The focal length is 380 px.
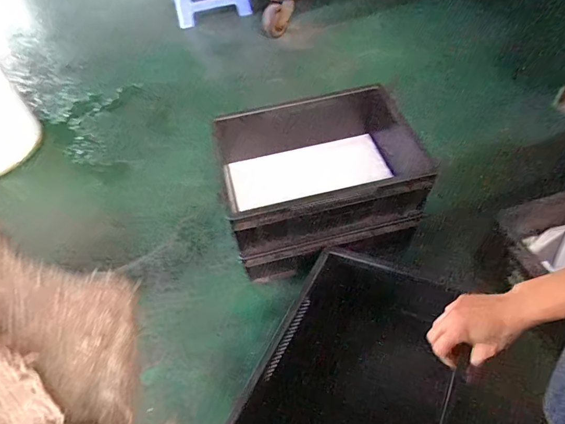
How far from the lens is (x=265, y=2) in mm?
1263

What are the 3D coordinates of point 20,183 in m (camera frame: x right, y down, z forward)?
(-0.669, -0.073, 0.987)

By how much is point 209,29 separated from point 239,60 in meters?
0.148

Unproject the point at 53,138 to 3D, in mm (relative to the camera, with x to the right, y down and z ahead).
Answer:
(-640, -205, 1080)

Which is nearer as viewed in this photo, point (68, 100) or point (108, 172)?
point (108, 172)

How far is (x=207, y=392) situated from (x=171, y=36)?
4.207 ft

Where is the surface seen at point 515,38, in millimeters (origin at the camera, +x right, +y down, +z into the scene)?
(305, -227, 490)

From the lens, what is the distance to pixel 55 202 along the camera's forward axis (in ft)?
3.172

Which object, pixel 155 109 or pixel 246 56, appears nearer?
pixel 155 109

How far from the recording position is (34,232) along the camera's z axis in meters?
0.936

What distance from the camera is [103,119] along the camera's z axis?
110.1 centimetres

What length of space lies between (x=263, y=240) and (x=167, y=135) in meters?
0.574

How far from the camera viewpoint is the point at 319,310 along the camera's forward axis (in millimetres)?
597

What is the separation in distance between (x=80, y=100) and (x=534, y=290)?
3.997 ft

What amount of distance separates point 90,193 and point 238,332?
54.1cm

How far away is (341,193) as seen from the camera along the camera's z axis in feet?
1.911

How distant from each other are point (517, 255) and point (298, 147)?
0.454 meters

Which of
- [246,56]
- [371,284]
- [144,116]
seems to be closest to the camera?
[371,284]

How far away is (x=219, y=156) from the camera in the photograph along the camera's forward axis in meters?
0.767

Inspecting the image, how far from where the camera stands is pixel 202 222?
0.840m

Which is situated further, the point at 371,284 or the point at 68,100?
the point at 68,100

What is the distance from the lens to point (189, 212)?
2.833 ft

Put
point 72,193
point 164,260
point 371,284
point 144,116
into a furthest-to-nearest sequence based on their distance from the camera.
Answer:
point 144,116
point 72,193
point 164,260
point 371,284
